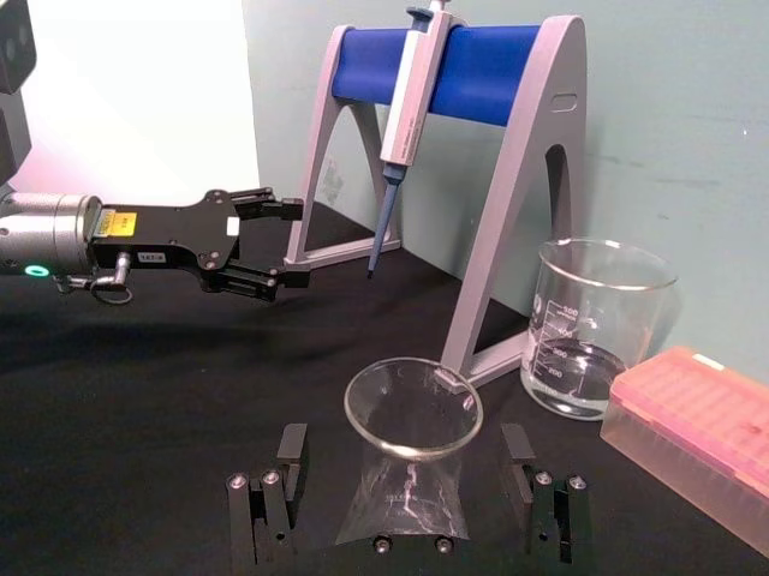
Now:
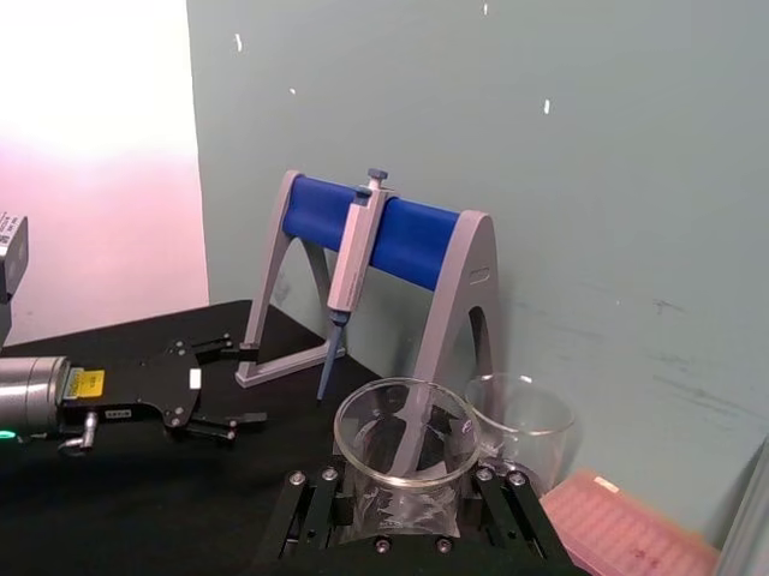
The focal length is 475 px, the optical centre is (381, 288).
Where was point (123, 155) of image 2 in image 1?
[169, 49]
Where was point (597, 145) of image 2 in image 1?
out of view
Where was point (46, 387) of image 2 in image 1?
[73, 220]
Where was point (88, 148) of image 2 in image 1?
[134, 41]
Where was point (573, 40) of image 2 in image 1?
out of view
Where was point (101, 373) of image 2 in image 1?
[133, 215]
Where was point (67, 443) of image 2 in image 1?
[99, 280]
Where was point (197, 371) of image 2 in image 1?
[235, 219]
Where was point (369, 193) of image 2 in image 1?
[430, 15]
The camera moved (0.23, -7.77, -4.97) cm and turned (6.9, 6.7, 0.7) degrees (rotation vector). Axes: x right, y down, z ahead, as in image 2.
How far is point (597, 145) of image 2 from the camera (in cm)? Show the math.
Match in image 1: out of view, so can't triangulate
Depth ≈ 38.3 cm
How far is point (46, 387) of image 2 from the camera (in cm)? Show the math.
Match in image 1: (73, 220)
Lens distortion: small
Without the rotation = (73, 220) rotated by (-6.9, -6.7, -0.7) degrees = (-10, 279)
Shift in y = 279 - 387 = -108 px
Pixels from centre = 279 - 288 = -9 px
Depth = (focal length × move down - pixels from centre × move ahead) / shift = (475 × (-7.77) - (-9) × (-4.97)) / (-108) = (-3690.75 - 44.73) / (-108) = -3735.48 / (-108) = 34.6 cm
